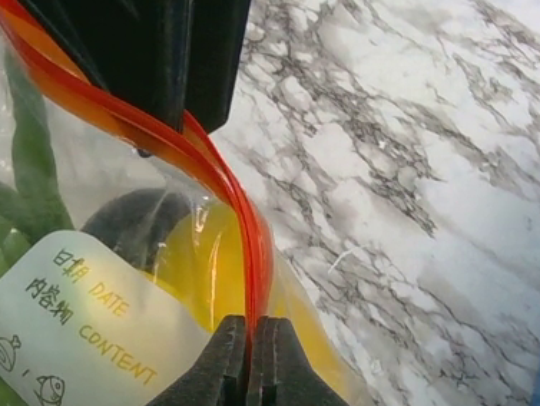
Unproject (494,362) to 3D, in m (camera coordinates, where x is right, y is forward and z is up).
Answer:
(0.146, 0.392, -0.103)

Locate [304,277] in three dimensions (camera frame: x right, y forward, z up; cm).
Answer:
(2.3, 41.2, -5.0)

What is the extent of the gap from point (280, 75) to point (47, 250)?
38.9 centimetres

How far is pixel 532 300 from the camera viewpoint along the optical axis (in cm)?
42.6

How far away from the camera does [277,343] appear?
119 mm

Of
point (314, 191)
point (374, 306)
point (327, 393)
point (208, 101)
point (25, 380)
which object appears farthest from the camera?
point (314, 191)

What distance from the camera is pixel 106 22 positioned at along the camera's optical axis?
0.162 meters

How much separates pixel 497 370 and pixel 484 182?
162 millimetres

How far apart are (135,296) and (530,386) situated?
0.316m

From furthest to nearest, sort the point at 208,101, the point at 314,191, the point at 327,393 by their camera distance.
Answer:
1. the point at 314,191
2. the point at 208,101
3. the point at 327,393

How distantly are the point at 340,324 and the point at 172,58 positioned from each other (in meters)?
0.267

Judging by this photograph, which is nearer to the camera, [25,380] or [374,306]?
[25,380]

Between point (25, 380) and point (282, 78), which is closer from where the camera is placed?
point (25, 380)

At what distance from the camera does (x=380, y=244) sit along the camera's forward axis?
1.433 feet

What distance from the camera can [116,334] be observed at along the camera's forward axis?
155 millimetres

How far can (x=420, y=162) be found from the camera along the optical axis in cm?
49.3

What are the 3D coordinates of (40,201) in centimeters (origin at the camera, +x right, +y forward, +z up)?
(-6.6, 18.2, 0.0)

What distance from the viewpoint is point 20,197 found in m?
0.183

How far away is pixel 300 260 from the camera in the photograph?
1.374 feet

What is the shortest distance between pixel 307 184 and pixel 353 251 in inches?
2.55

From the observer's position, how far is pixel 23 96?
0.627ft

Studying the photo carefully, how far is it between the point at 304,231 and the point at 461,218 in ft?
0.406
